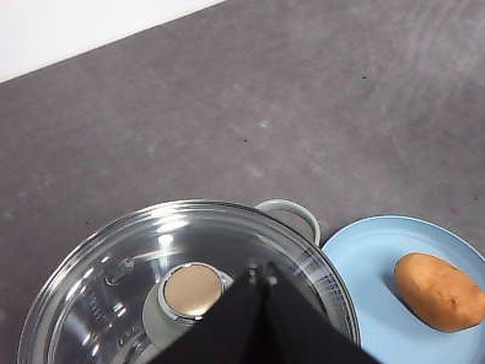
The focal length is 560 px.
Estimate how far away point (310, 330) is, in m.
0.096
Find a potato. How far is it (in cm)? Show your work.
Location: (440, 293)
Endpoints: (421, 318), (455, 268)
Span in pixels = √((455 - 421)² + (318 - 268)²) = 60 px
Actual span ≈ 5.9 cm
Distance from the camera = focal length · actual span / span in pixels = 560 · 5.9 / 60 = 55.1 cm
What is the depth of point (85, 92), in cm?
78.7
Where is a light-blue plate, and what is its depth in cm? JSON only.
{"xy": [426, 357], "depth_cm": 54.4}
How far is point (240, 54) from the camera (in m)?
0.869
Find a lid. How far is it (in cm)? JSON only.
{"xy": [156, 246], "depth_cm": 48.1}
